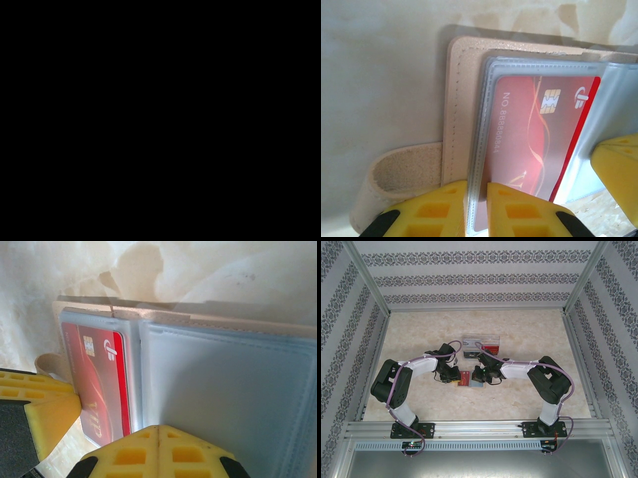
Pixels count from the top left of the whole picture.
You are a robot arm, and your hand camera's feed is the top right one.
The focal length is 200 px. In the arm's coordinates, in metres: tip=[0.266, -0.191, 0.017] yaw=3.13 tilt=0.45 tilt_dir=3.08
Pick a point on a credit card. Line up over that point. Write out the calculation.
Credit card: at (534, 143)
Going straight down, the gripper lands at: (477, 191)
Offset right in the picture ≈ 0.028 m
Offset up in the picture ≈ 0.022 m
Picture right, in the arm's axes = (cos(yaw), sin(yaw)) = (cos(3.13), sin(3.13)) = (-1.000, 0.012)
Picture up, in the arm's axes = (-sin(yaw), cos(yaw)) = (-0.012, -1.000)
Move = offset right * picture right + offset up * picture up = 0.028 * (-1.000, 0.012) + 0.022 * (-0.012, -1.000) = (-0.028, -0.022) m
Goal = tip + move = (0.266, -0.191) + (-0.028, -0.022) = (0.238, -0.213) m
Distance to move = sqrt((-0.028)^2 + (-0.022)^2) = 0.036 m
Lined up to begin with (within 0.02 m)? 0.036 >= 0.02, so no
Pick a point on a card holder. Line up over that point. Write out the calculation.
Card holder: at (457, 108)
Going straight down, the gripper lands at: (477, 191)
Offset right in the picture ≈ -0.008 m
Offset up in the picture ≈ 0.045 m
Picture right, in the arm's axes = (cos(yaw), sin(yaw)) = (cos(3.13), sin(3.13)) = (-1.000, 0.012)
Picture up, in the arm's axes = (-sin(yaw), cos(yaw)) = (-0.012, -1.000)
Move = offset right * picture right + offset up * picture up = -0.008 * (-1.000, 0.012) + 0.045 * (-0.012, -1.000) = (0.007, -0.045) m
Goal = tip + move = (0.266, -0.191) + (0.007, -0.045) = (0.273, -0.236) m
Distance to move = sqrt(0.007^2 + (-0.045)^2) = 0.046 m
Lined up to begin with (within 0.02 m)? 0.046 >= 0.02, so no
